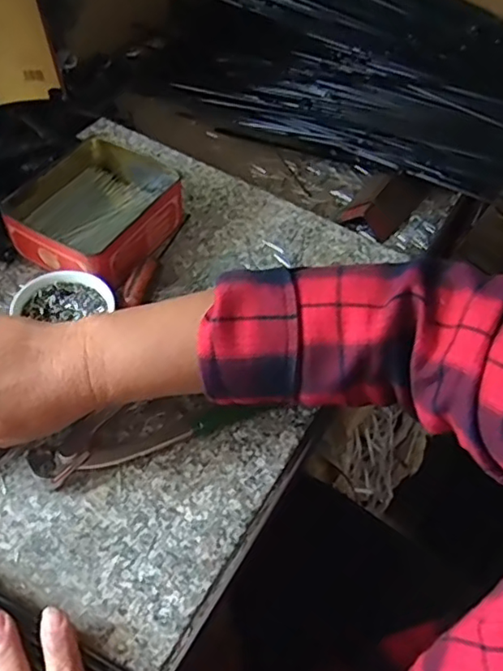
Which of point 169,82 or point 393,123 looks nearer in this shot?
point 393,123

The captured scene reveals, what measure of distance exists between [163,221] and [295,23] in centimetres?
32.5

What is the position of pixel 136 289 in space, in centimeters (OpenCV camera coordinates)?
(-8.8, -3.5, 45.6)

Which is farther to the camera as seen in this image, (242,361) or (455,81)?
(455,81)

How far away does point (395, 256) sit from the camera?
0.53 metres

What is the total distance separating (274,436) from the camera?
41.4 centimetres

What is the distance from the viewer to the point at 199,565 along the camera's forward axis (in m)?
0.36

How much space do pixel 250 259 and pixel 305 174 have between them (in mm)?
172

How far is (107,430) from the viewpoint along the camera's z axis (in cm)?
40.5

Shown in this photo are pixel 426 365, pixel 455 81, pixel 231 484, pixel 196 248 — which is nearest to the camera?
pixel 426 365

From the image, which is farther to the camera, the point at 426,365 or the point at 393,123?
the point at 393,123

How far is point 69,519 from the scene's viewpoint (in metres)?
0.37

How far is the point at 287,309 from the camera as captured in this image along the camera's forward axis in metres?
0.33

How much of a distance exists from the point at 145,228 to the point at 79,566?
0.864ft

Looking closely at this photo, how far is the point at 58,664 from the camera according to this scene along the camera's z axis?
0.30m

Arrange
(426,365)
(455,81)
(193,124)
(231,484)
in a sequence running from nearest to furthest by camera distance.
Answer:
1. (426,365)
2. (231,484)
3. (455,81)
4. (193,124)

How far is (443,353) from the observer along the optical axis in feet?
1.04

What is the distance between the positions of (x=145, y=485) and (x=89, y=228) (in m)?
0.24

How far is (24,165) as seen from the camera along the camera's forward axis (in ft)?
1.72

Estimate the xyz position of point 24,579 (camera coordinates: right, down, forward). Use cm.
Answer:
(-13.3, 14.3, 34.8)

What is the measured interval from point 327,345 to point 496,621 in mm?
156

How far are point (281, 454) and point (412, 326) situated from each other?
0.14m

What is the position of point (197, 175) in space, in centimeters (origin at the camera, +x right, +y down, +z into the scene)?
(-5.3, -15.8, 58.1)
